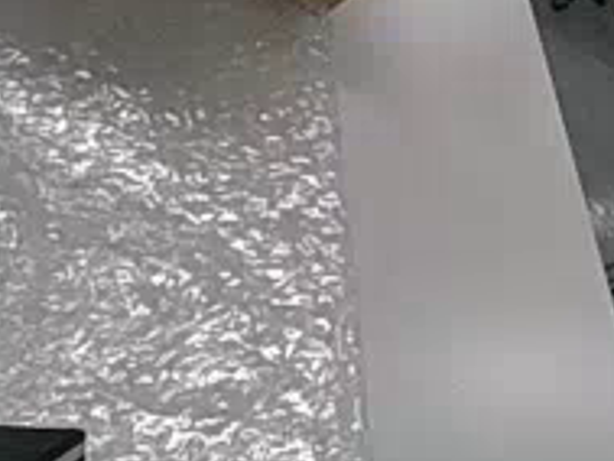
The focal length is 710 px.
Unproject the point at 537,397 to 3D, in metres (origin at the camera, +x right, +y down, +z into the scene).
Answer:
(0.130, 0.094, 0.389)

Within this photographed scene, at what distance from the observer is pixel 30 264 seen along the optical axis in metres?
0.22

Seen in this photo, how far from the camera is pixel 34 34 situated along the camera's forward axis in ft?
0.84

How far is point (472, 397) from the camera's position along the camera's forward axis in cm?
35.8

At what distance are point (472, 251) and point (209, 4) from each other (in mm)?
200

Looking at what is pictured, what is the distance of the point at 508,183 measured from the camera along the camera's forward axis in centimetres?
45.8

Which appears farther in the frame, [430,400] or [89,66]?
[430,400]

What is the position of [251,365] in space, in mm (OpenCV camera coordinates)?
(-18, 46, 255)

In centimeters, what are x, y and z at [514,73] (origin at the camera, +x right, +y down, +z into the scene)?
(16.2, -12.3, 52.8)

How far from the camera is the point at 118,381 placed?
0.23 m

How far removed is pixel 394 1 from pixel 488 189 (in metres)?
0.14

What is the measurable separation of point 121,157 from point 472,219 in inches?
9.09

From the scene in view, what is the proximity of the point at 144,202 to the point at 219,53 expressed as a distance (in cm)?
8.9

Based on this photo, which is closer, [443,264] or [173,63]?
[173,63]

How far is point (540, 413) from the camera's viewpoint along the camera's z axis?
38.4cm

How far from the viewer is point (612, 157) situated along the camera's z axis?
8.757 feet

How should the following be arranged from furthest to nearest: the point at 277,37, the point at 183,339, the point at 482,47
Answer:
the point at 482,47 > the point at 277,37 > the point at 183,339

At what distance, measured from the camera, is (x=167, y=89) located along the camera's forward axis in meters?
0.28

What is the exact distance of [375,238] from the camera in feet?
1.17

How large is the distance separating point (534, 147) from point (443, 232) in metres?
0.15

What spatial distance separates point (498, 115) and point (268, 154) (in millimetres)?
248

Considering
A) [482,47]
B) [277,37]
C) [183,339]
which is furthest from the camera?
[482,47]

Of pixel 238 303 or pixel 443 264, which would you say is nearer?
pixel 238 303
